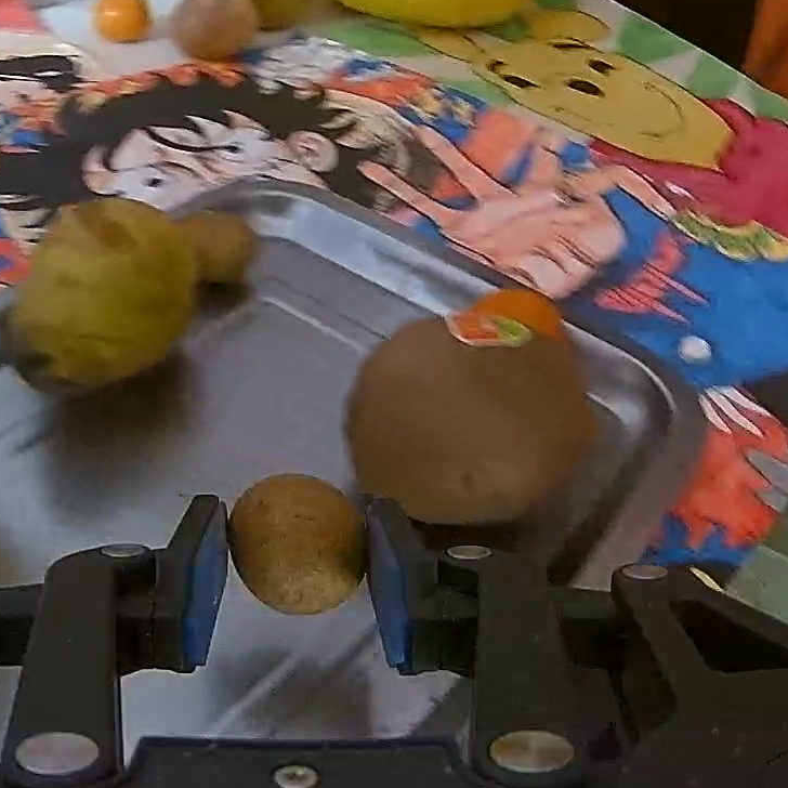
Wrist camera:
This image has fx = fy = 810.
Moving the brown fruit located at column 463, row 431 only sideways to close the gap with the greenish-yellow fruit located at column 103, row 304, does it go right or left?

left

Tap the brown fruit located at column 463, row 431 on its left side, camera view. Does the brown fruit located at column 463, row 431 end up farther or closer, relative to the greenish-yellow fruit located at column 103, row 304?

farther

